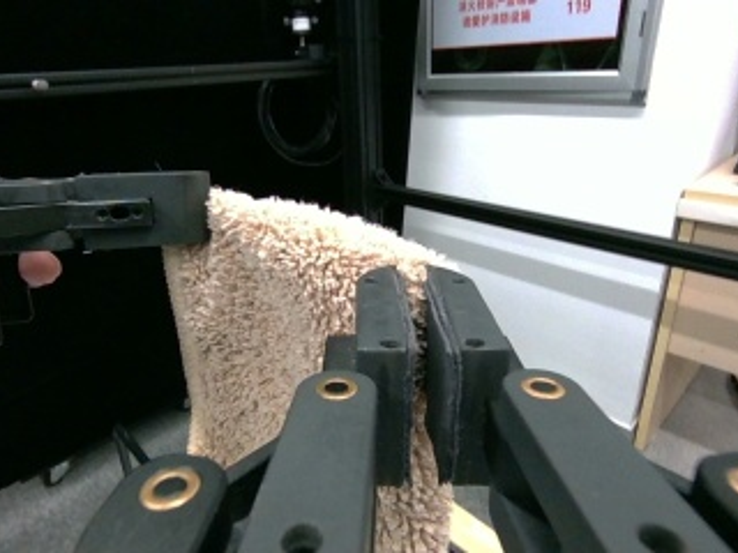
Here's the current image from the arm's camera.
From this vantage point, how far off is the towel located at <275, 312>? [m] 0.166
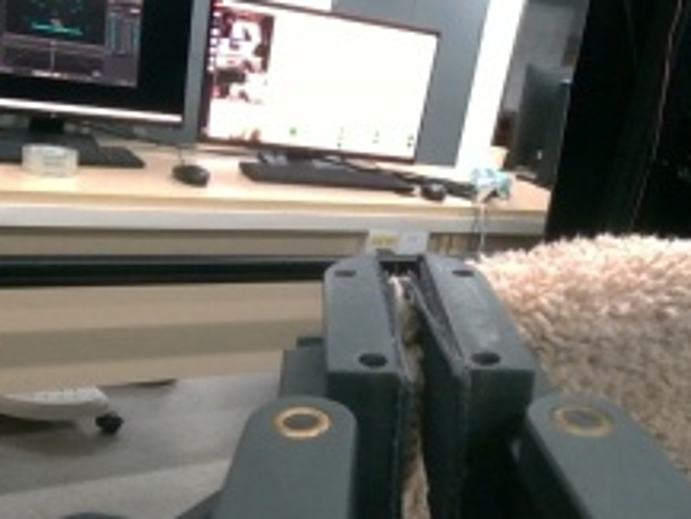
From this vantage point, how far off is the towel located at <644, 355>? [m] 0.150
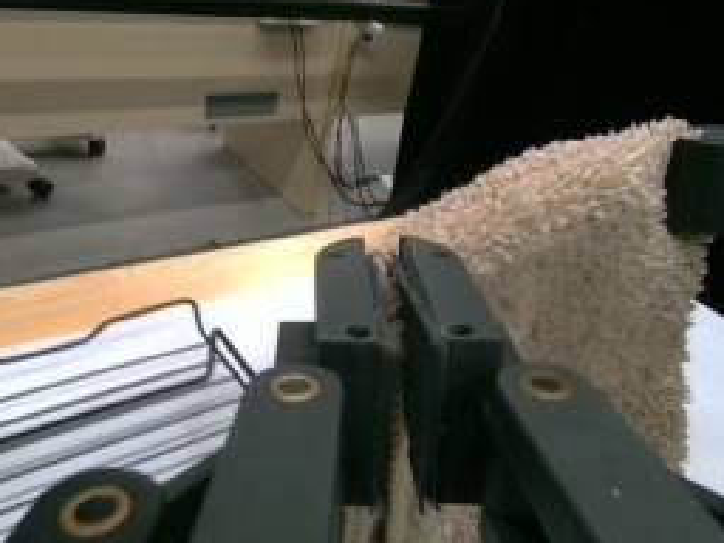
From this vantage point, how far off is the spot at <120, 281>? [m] 0.511
